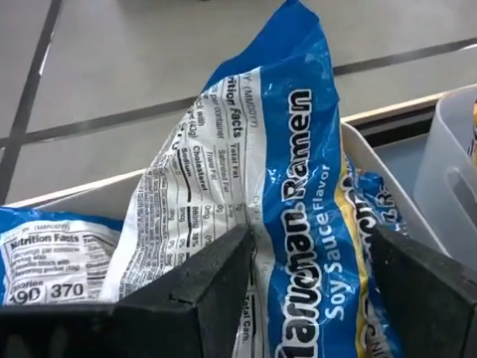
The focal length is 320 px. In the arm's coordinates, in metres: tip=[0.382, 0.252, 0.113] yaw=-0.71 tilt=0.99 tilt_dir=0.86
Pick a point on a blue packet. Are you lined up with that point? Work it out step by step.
Blue packet: at (289, 229)
Going straight down, the gripper lands at: (311, 238)
Error right in the picture ~ -0.008 m
Error up in the picture ~ -0.002 m
Picture right, in the arm's axes = (cos(yaw), sin(yaw)) = (cos(-0.71), sin(-0.71)) = (0.758, -0.652)
Picture up, in the arm's axes = (-sin(yaw), cos(yaw)) = (0.652, 0.758)
Move = error right * picture right + error up * picture up = -0.008 * (0.758, -0.652) + (-0.002) * (0.652, 0.758) = (-0.007, 0.004) m
Goal = tip + move = (0.382, 0.252) + (-0.007, 0.004) = (0.375, 0.256) m
Distance to move = sqrt((-0.007)**2 + 0.004**2) = 0.008 m
Lined up (within 0.02 m)? 0.008 < 0.02, so yes
